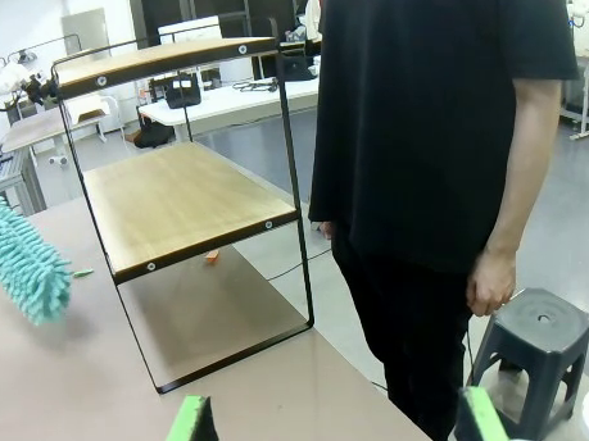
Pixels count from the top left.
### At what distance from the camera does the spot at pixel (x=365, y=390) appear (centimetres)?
45.8 centimetres.

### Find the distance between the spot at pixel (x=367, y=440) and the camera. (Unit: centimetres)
I'd say 40.0 centimetres.

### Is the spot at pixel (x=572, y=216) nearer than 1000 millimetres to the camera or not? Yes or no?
no

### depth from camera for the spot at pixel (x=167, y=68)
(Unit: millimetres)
It's roughly 378 millimetres from the lens.

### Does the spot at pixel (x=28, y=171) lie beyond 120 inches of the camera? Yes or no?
no

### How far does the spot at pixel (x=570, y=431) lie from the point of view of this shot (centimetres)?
Approximately 108.9 centimetres.

